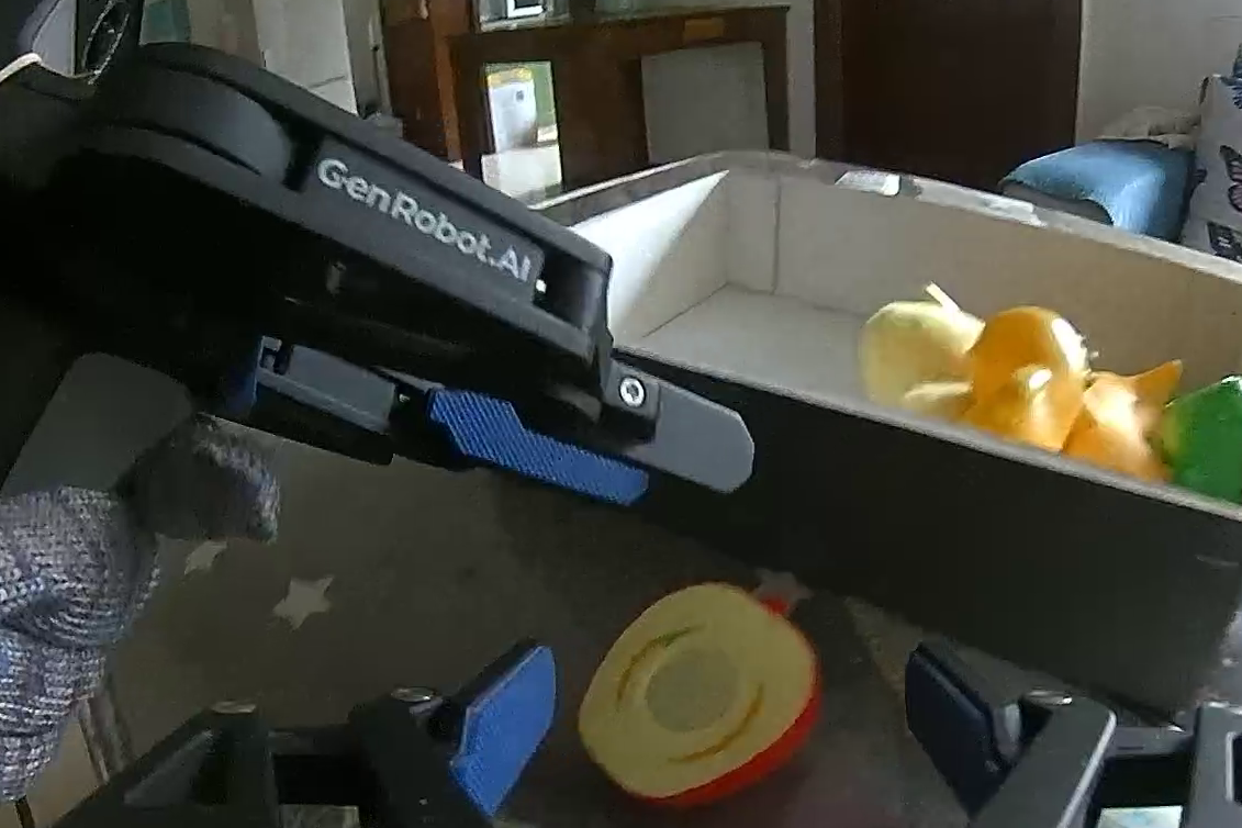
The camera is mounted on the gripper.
Query: On screen, must the cardboard box near 750,280 move down or up to reach the toy half apple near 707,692?
Result: down
Query: If the gripper picked up the toy half apple, would it bring it closer to the camera or farther from the camera to place it at the cardboard box near 750,280?
Result: farther
Query: With an aperture of 12 centimetres, is the gripper too narrow for the toy half apple?
Result: no
